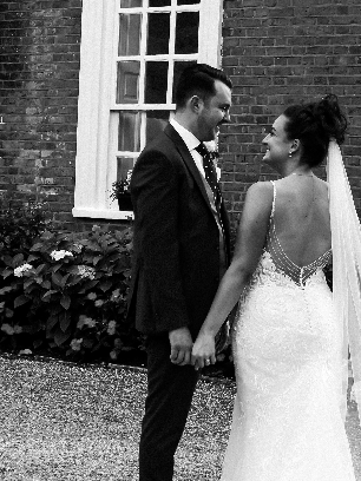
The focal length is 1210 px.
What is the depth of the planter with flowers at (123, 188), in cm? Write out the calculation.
Edge pixels: (129, 169), (129, 211)
Physical span ≈ 35.3 cm
Span in pixels = 211 - 169 = 42 px
Depth = focal length × physical span / span in pixels = 1210 × 35.3 / 42 = 1017.0 cm
